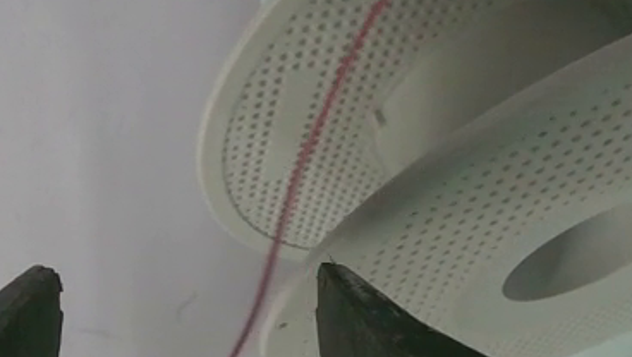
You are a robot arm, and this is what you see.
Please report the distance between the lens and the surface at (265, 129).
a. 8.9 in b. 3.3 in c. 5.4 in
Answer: a.
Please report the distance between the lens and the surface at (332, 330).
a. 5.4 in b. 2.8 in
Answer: a.
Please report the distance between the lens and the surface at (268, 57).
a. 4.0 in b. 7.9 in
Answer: b.
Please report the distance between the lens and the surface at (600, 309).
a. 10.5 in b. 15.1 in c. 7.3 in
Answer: a.
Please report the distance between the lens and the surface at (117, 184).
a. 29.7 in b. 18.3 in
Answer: a.
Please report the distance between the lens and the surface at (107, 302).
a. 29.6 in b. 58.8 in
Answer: a.
